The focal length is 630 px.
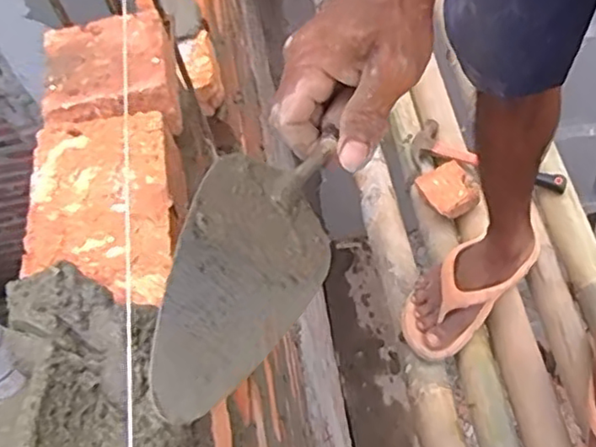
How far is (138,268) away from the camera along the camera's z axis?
1.142 feet

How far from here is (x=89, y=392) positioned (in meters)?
0.305

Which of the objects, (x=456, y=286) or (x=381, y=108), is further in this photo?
(x=456, y=286)

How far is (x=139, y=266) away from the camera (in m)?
0.349

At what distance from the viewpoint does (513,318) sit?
0.899 m

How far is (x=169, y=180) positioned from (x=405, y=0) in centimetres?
17.3

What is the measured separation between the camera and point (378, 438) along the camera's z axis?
105.45 inches

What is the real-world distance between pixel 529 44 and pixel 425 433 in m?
0.532

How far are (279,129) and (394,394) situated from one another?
257.2cm

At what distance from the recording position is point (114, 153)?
40.1cm

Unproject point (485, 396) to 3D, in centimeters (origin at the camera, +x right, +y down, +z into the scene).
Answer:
(26.6, 24.5, 84.7)

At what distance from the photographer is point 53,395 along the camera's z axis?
0.294 m

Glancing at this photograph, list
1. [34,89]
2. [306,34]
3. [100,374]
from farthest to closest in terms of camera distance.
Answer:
[34,89]
[306,34]
[100,374]

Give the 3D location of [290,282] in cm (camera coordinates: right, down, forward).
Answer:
(-0.3, 3.2, 34.5)

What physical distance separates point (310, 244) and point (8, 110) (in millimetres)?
2264

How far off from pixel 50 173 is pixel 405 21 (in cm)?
22.5

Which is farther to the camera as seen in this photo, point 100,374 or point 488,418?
point 488,418

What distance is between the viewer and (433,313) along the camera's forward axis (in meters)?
0.877

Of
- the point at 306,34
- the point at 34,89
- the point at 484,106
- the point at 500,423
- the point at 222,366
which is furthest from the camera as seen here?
the point at 34,89

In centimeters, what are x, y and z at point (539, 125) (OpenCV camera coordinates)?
(25.8, -10.6, 64.5)

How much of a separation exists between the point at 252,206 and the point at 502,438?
2.056 feet

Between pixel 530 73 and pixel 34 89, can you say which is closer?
pixel 530 73

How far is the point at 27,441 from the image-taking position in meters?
0.270
